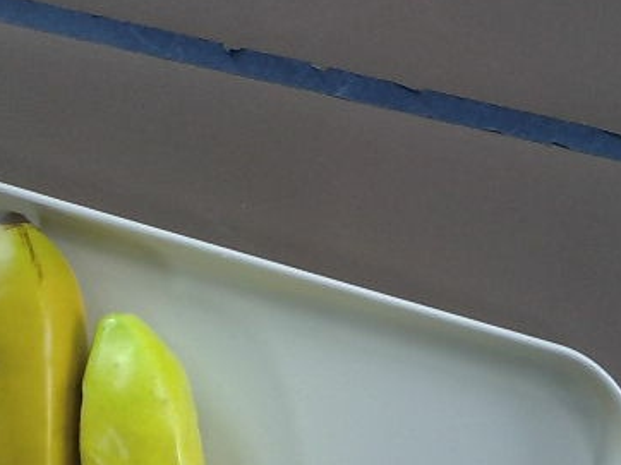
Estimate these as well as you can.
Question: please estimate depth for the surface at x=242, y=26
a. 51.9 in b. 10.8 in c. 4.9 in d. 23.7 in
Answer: b.

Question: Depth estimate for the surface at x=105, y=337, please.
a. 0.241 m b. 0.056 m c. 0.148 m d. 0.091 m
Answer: a.

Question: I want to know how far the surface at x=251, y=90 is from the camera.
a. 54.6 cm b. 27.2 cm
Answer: b.

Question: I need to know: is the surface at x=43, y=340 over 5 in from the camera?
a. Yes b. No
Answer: a.

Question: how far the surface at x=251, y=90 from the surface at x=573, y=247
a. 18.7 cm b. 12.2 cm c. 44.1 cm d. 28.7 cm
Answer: b.

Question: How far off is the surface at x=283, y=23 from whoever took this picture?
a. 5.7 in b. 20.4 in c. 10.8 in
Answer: c.

